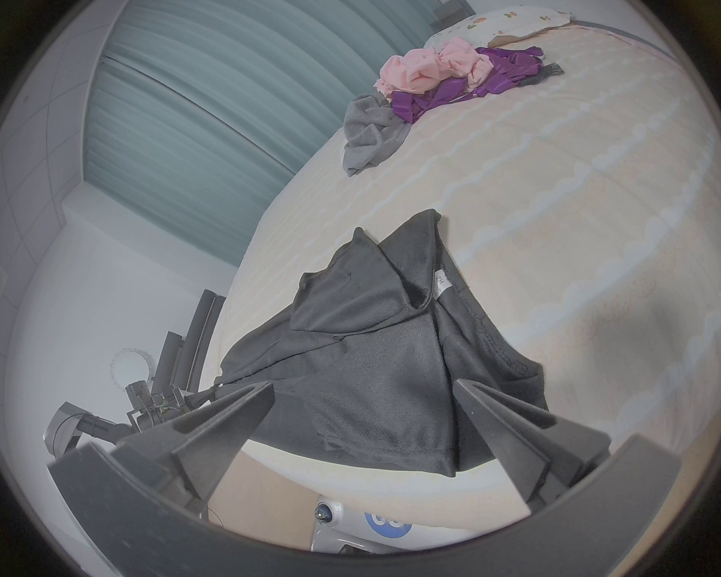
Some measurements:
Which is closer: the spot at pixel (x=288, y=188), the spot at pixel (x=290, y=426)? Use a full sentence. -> Looking at the spot at pixel (x=288, y=188) and the spot at pixel (x=290, y=426), the camera sits closer to the spot at pixel (x=290, y=426).
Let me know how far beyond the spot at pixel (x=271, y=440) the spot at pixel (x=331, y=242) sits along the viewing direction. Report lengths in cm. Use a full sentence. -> Depth-wise, the spot at pixel (x=331, y=242) exceeds the spot at pixel (x=271, y=440) by 11.2cm.
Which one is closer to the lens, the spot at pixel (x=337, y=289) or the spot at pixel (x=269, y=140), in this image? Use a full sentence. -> Weighing the spot at pixel (x=337, y=289) against the spot at pixel (x=269, y=140) for camera distance, the nearer is the spot at pixel (x=337, y=289).
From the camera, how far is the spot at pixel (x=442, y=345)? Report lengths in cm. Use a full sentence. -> Along the camera's viewing axis, the spot at pixel (x=442, y=345) is 12.8cm out.
